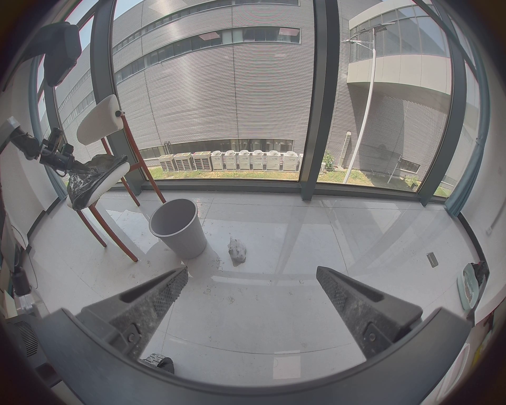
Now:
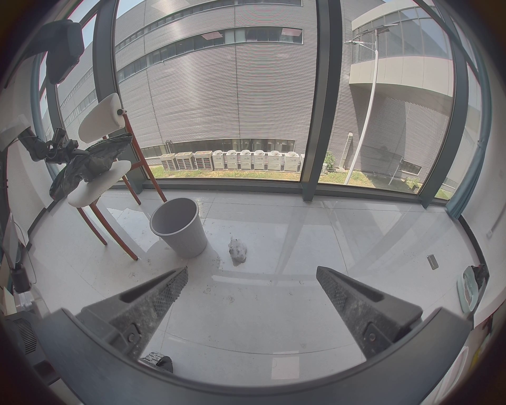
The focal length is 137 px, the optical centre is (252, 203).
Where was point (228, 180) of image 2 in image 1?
[227, 181]
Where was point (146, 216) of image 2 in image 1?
[145, 217]
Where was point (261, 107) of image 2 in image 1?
[259, 107]
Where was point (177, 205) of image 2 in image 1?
[176, 206]
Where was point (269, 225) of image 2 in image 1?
[269, 225]
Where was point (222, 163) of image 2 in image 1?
[221, 163]
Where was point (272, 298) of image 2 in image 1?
[272, 298]
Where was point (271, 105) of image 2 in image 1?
[269, 104]
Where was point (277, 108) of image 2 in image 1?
[275, 108]
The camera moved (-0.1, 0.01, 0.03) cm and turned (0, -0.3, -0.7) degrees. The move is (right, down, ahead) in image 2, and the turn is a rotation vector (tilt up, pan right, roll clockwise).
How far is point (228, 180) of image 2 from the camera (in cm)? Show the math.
Same point in image 1: (227, 181)
Lens distortion: small
Without the rotation = (227, 181) rotated by (0, 0.3, 0.7) degrees = (228, 181)
Parallax in y = 181 - 180 = 1 px, too small to triangulate
Depth by eye ≈ 106.0 cm
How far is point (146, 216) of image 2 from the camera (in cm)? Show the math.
Same point in image 1: (145, 217)
Lens distortion: too large to triangulate
Depth by eye ≈ 85.3 cm
